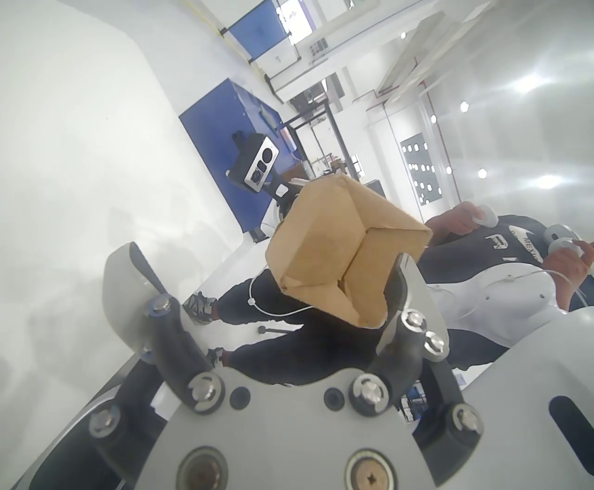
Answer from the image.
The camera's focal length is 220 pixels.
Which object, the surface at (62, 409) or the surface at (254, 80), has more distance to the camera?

surface at (254, 80)

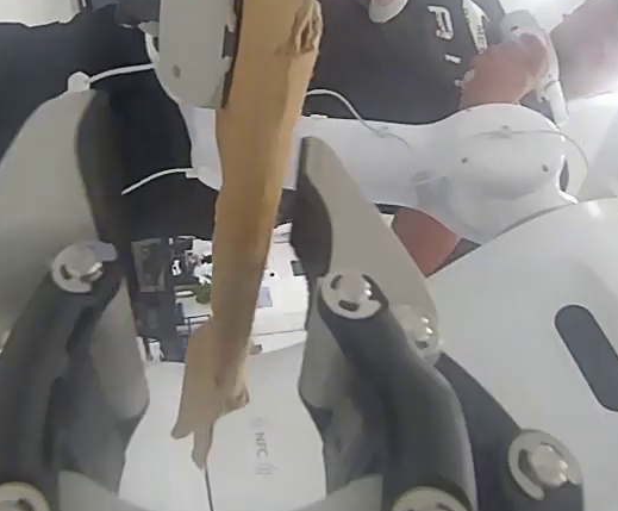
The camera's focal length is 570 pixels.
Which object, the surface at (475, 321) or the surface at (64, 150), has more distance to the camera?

surface at (475, 321)

